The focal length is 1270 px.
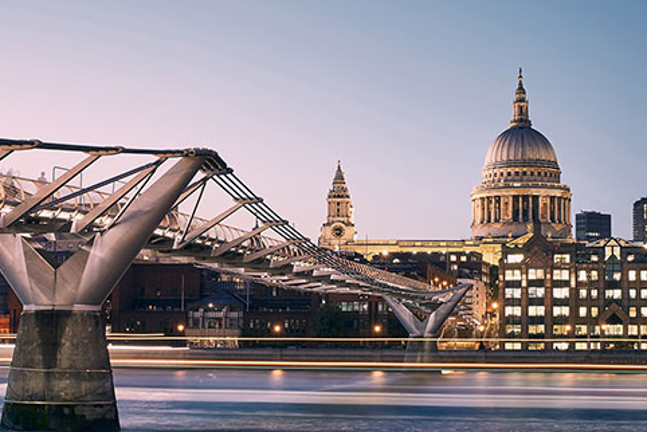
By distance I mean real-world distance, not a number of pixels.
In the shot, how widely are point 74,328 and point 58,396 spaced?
2455 mm

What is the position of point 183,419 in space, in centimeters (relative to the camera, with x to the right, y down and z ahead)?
(-664, 963, 6022)

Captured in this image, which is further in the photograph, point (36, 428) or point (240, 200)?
point (240, 200)

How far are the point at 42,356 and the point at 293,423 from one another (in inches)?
705

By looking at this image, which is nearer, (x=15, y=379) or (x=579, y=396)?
(x=15, y=379)

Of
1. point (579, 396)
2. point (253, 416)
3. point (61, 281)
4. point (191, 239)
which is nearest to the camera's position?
point (61, 281)

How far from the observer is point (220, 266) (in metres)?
67.5

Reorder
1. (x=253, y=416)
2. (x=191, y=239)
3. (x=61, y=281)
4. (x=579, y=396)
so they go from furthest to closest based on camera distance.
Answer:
(x=579, y=396) → (x=253, y=416) → (x=191, y=239) → (x=61, y=281)

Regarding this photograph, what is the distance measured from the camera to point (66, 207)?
140 ft

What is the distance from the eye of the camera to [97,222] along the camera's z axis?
1781 inches

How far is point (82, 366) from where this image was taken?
43449 millimetres

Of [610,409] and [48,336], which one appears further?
[610,409]

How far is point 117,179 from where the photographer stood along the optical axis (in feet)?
136

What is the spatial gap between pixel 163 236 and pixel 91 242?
837 cm

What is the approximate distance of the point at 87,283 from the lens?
142ft

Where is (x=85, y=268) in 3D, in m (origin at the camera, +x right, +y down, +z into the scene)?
(-8.06, 1.80, 43.22)

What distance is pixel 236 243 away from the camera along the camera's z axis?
2199 inches

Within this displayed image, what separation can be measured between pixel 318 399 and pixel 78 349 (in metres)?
34.1

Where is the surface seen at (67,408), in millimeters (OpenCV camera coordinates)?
(-8753, 6597, 43658)

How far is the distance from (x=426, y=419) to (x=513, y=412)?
23.4 ft

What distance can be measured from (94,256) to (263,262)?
79.0ft

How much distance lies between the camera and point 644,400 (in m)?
74.5

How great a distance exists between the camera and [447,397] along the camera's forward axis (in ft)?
253
